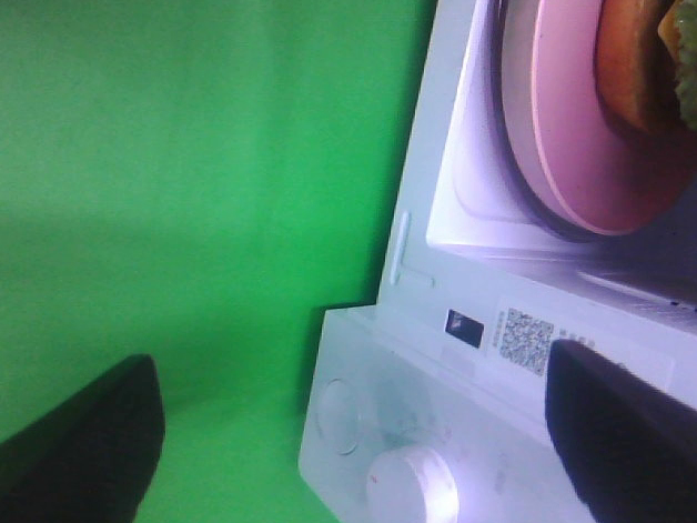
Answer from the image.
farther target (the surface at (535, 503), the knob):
the knob
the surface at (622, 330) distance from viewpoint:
17.4 centimetres
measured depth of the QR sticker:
19.9 centimetres
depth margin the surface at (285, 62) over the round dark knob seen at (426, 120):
not found
